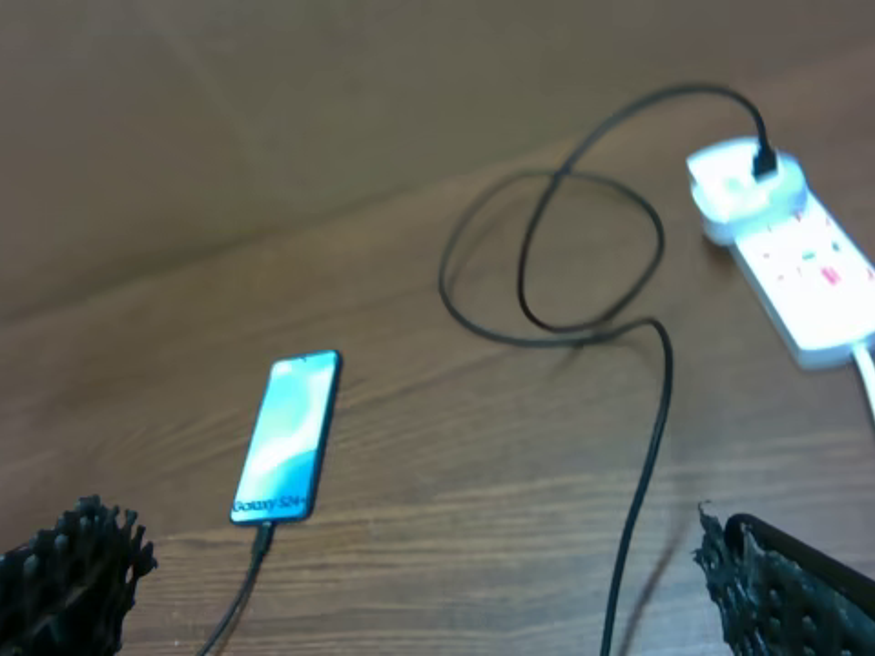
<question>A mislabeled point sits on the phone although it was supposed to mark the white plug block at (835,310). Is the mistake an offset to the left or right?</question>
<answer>Left</answer>
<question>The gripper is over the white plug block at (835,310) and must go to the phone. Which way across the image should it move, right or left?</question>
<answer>Left</answer>
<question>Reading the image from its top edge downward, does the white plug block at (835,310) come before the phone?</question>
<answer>Yes</answer>
